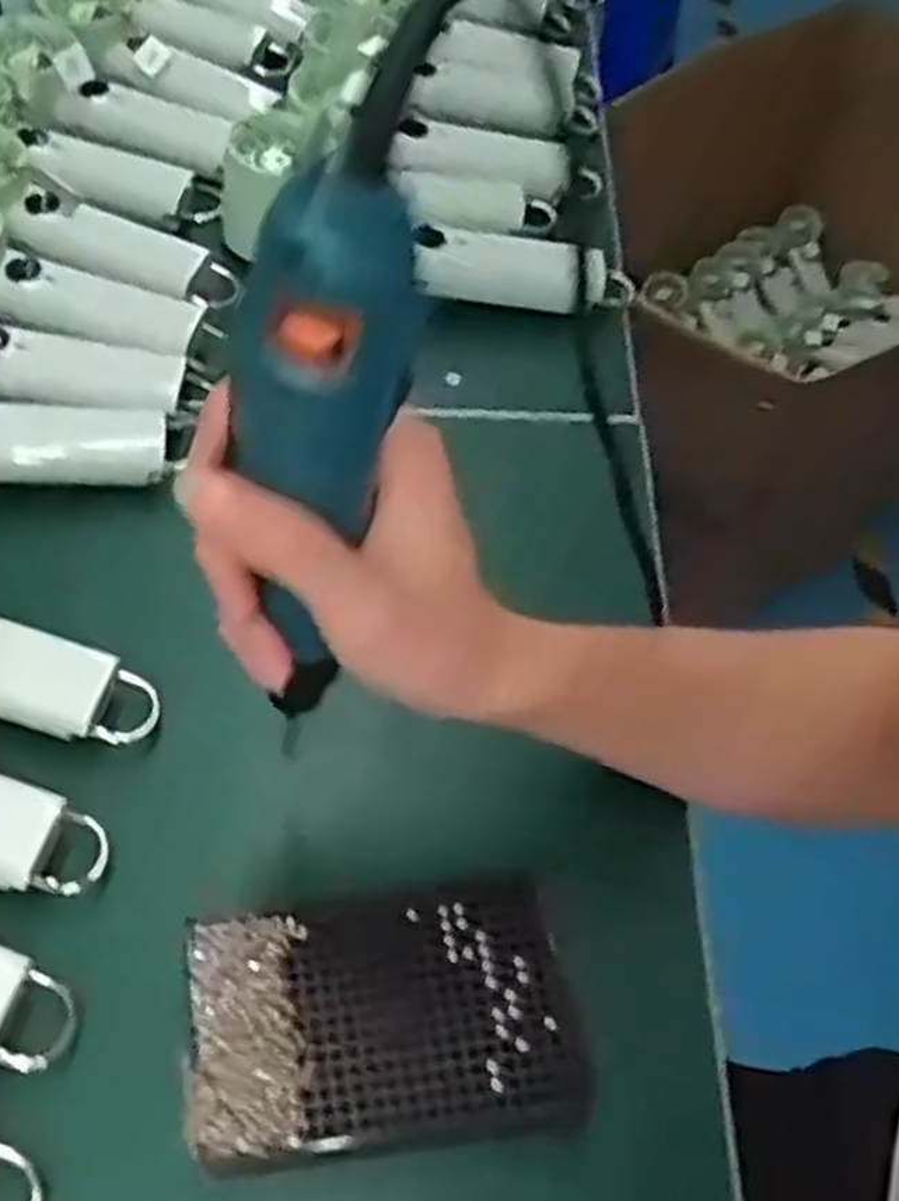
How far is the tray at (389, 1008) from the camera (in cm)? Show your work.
Endpoints: (186, 1056), (576, 1005)
Actual span ≈ 14.5 cm
Span in the image = sqrt((576 - 186)^2 + (1056 - 1005)^2) = 393 px
Focal length ≈ 1090 px
Depth = focal length * actual span / span in the image = 1090 * 14.5 / 393 = 40.2 cm
